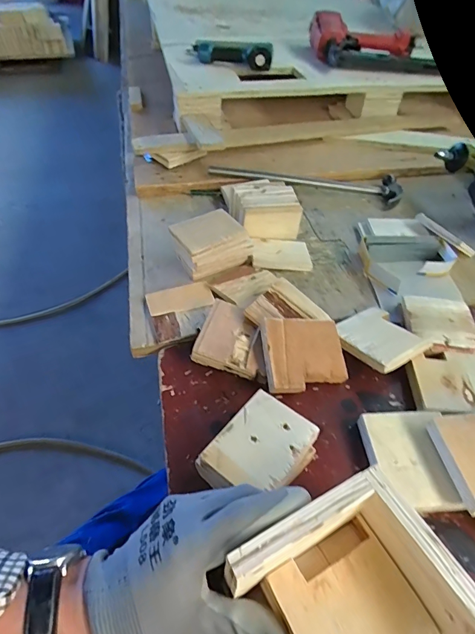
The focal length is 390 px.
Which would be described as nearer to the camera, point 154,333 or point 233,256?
point 154,333

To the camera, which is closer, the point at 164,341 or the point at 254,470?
the point at 254,470

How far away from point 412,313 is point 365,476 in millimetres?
275

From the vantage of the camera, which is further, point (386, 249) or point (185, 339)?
point (386, 249)

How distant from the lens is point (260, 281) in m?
0.549

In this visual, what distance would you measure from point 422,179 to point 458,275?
0.974ft

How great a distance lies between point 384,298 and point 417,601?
36.0cm

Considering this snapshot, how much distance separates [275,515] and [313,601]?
6.3 centimetres

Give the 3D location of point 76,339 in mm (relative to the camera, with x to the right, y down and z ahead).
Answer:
(-522, 74, 1252)

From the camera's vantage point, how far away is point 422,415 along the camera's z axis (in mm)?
399

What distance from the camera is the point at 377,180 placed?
0.754 m

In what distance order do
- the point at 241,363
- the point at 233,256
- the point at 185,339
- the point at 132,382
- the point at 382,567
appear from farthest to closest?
the point at 132,382 → the point at 233,256 → the point at 185,339 → the point at 241,363 → the point at 382,567

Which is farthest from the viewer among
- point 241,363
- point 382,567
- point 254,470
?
point 241,363

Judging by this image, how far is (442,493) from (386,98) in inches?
32.80

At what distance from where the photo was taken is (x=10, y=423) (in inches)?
41.86

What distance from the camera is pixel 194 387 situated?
1.430ft

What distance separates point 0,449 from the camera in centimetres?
98.8

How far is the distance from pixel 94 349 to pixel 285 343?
93.3 cm

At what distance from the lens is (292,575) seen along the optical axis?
270 millimetres

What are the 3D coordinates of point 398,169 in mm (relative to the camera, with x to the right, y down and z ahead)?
(328, -300, 784)

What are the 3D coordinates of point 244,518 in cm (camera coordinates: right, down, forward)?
(0.5, 13.6, 26.1)

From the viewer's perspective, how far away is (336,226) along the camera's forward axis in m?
0.668

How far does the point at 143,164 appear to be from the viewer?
30.01 inches
